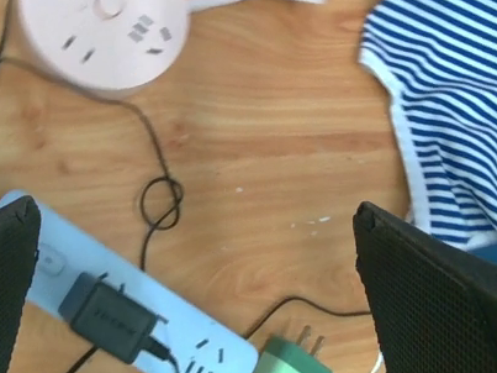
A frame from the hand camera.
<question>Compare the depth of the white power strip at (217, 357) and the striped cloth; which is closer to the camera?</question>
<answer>The white power strip is nearer.</answer>
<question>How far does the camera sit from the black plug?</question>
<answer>The camera is 24.0 cm from the black plug.</answer>
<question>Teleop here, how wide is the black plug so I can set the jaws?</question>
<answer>The black plug: about 2.4 cm.</answer>
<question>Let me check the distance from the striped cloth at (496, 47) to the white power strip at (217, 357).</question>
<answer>Best guess: 33.7 cm.</answer>
